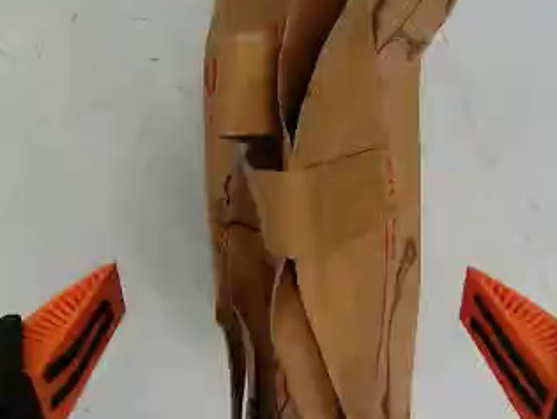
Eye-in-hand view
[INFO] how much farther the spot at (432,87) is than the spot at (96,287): 223 millimetres
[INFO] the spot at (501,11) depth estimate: 370 millimetres
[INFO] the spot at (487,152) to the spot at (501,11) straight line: 130 millimetres
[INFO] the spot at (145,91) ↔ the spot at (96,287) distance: 257 millimetres
